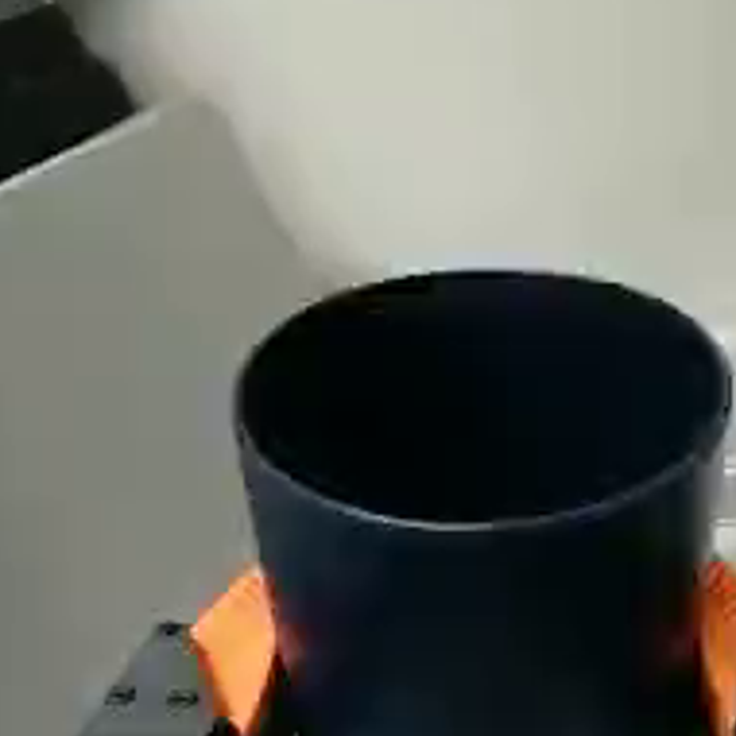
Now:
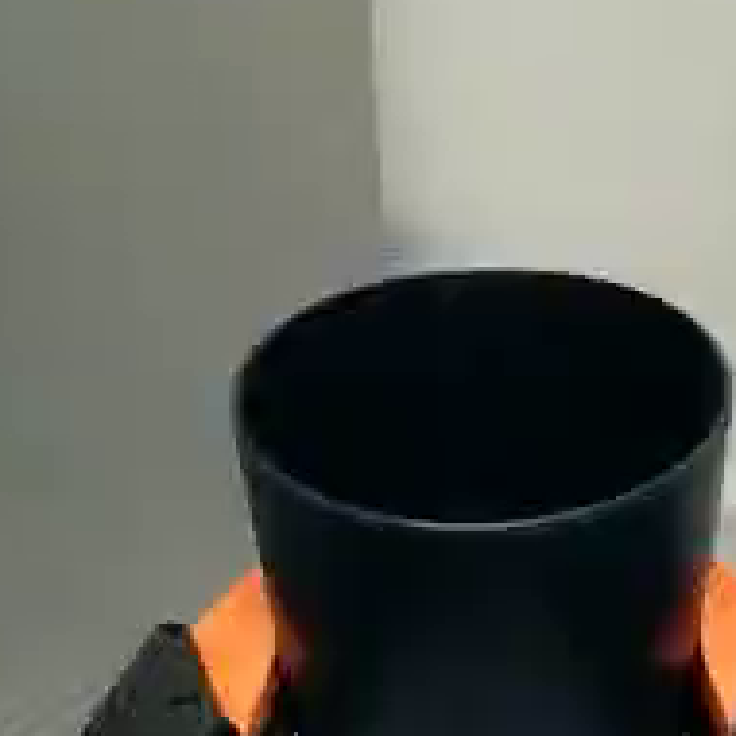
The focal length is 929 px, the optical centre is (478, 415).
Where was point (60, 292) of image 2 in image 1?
[90, 402]
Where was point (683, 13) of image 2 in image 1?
[447, 32]
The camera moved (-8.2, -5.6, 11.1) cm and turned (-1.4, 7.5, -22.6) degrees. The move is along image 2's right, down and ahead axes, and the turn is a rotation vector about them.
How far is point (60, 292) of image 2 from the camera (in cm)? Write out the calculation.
Same point in image 1: (90, 402)
Lens distortion: small
Without the rotation = (90, 402) rotated by (1.4, -7.5, 22.6) degrees = (-17, 195)
Shift in y = 195 - 292 = -97 px
Pixels from centre = 195 - 415 = -220 px
Depth = (focal length × move down - pixels from centre × move ahead) / shift = (929 × (-5.6) - (-220) × 11.1) / (-97) = (-5202.4 - (-2442)) / (-97) = -2760.4 / (-97) = 28.5 cm
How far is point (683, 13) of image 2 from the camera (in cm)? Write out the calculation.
Same point in image 1: (447, 32)
Lens distortion: small
Without the rotation = (447, 32) rotated by (1.4, -7.5, 22.6) degrees = (483, -1)
Shift in x = 483 - 683 = -200 px
Pixels from centre = 483 - 478 = 5 px
Depth = (focal length × move right - pixels from centre × move ahead) / shift = (929 × (-8.2) - 5 × 11.1) / (-200) = (-7617.8 - 55.5) / (-200) = -7673.3 / (-200) = 38.4 cm
